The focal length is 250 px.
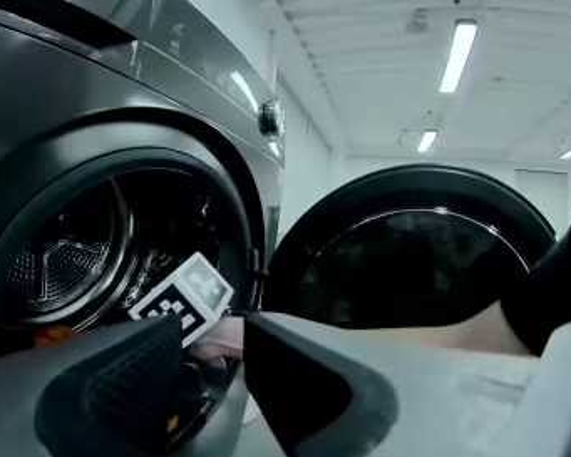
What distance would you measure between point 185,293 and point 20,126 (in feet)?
0.655

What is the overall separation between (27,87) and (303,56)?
3.250 meters

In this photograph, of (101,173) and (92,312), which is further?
(92,312)

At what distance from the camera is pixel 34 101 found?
0.094 m

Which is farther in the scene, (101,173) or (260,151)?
(260,151)

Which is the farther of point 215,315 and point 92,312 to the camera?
point 92,312

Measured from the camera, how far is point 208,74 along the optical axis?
242mm

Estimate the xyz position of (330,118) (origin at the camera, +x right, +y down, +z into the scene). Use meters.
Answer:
(0.878, -1.939, 4.366)

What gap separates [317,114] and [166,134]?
4.189 meters

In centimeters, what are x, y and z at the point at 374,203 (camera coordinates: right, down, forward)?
(13.1, -3.5, 38.0)

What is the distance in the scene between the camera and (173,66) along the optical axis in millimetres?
193

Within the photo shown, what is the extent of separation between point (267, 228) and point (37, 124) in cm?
38.1

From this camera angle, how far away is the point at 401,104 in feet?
12.294

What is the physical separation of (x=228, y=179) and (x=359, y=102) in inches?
165.90

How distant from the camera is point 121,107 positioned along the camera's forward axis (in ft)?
0.507

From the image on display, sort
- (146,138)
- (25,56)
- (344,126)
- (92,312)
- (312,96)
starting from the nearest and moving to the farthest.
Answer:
(25,56) → (146,138) → (92,312) → (312,96) → (344,126)

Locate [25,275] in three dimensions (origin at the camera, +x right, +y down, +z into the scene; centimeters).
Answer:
(-59.7, 14.2, 39.9)

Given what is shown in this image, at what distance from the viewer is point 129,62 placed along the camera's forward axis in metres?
0.151

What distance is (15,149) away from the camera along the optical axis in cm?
9.2

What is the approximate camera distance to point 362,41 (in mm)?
2372

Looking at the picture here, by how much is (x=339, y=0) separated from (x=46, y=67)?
2678 millimetres

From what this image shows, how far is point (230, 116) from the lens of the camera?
29.3 centimetres

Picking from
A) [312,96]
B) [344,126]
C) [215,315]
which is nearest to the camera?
[215,315]
